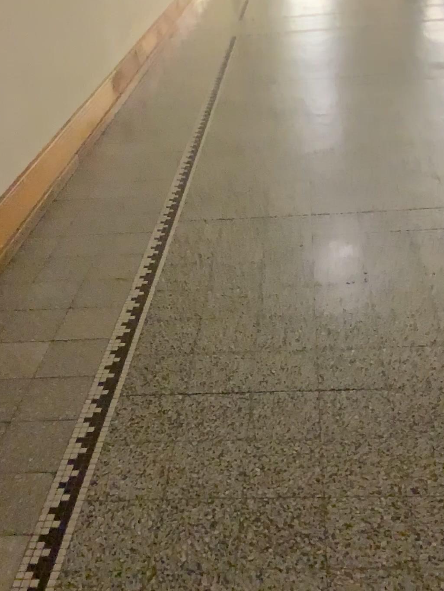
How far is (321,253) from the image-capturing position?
8.77ft

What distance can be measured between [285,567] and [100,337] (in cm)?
110

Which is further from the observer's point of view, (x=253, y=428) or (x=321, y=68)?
(x=321, y=68)

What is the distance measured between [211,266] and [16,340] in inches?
30.4

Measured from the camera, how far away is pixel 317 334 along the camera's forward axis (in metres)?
2.22

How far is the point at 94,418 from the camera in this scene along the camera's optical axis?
6.54ft

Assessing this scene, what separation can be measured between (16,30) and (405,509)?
2676mm

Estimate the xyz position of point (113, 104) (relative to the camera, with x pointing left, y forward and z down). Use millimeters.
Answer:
(721, 4634, -1279)

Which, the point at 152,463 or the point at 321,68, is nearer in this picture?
the point at 152,463

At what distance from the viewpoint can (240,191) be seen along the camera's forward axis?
3.24m

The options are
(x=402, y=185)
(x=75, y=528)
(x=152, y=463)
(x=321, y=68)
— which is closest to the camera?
(x=75, y=528)

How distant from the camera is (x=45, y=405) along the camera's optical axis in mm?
2059

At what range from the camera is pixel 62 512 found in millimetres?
1704

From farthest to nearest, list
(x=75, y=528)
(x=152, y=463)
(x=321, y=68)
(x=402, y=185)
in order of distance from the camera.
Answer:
1. (x=321, y=68)
2. (x=402, y=185)
3. (x=152, y=463)
4. (x=75, y=528)

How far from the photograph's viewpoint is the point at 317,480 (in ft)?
5.55

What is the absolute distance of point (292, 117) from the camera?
4.08m

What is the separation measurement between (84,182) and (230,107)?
49.6 inches

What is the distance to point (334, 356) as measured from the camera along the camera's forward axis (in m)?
2.10

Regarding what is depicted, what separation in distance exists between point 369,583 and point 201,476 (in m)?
0.51

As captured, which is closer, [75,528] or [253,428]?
[75,528]

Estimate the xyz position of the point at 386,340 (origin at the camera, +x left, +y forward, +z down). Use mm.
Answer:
(-518, 2139, 143)

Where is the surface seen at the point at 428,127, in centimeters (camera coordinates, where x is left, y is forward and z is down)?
(-113, 372, -93)

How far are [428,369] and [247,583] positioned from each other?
87cm
